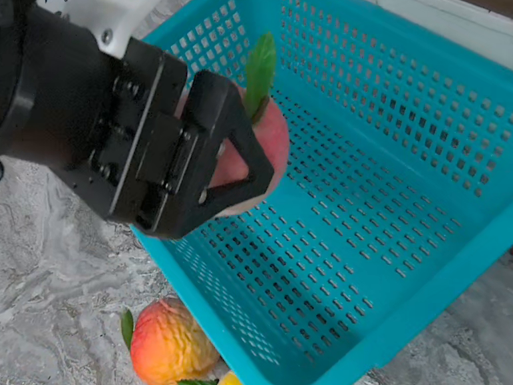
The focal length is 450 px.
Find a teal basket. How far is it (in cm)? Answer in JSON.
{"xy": [438, 150], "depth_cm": 37.6}
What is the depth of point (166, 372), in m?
0.333
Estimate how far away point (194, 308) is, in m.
0.290
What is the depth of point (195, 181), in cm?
19.5
